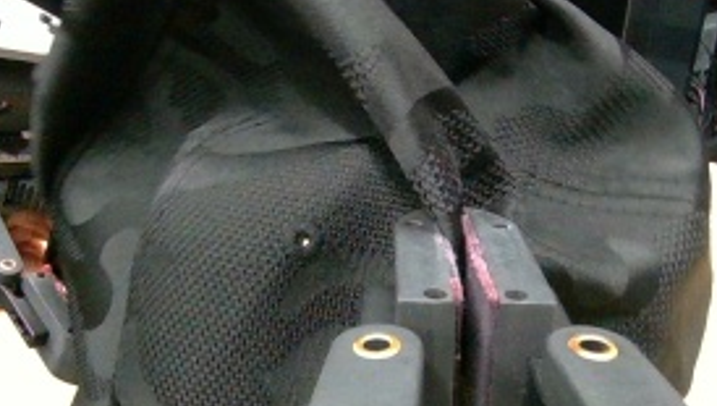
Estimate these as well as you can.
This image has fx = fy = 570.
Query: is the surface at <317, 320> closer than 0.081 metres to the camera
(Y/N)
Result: N
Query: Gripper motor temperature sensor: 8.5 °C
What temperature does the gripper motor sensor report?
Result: The gripper motor sensor reports 8.5 °C.
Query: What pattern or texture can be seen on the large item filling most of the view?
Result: It has a dark camouflage-like pattern with a dotted, woven-looking texture.
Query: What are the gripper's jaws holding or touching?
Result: A strap on a dark fabric item
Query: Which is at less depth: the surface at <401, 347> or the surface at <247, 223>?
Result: the surface at <401, 347>
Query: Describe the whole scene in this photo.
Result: A gripper with two grey fingers reaches in from the bottom and meets a strap on a large, dark fabric item that looks like a bag. The item fills most of the view and rests on a pale surface. At the left edge, part of another dark mechanical device and something orange-brown can be seen against a cluttered, dark background.
